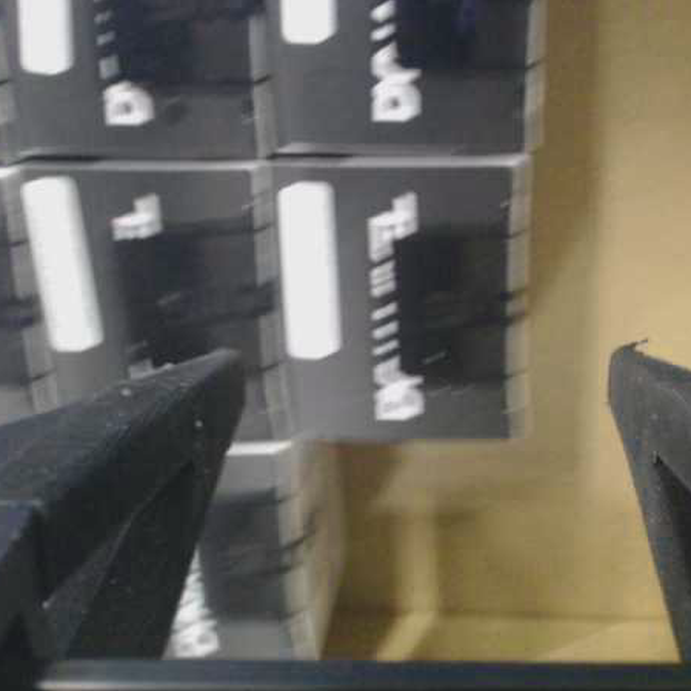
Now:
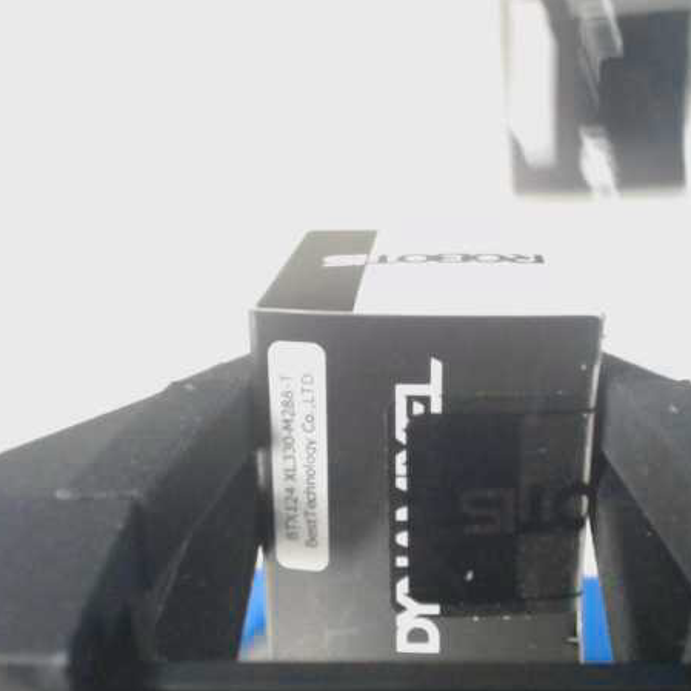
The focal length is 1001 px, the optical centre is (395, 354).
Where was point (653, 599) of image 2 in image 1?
on the gripper
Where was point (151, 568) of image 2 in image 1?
on the gripper
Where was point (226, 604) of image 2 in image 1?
on the gripper
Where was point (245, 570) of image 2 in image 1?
on the gripper
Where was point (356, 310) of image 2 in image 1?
out of view
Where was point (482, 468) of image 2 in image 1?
out of view
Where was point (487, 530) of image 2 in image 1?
out of view
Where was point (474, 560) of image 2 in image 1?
out of view
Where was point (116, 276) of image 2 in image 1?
out of view
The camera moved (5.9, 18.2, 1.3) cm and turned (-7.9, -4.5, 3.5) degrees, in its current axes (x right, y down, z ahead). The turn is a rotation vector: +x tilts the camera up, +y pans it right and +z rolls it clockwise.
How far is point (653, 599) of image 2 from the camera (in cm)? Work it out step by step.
Match in image 1: it moves with the camera, so can't triangulate
Estimated depth: about 12.3 cm
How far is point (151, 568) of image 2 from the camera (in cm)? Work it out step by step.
Match in image 1: it moves with the camera, so can't triangulate
Estimated depth: about 9.6 cm
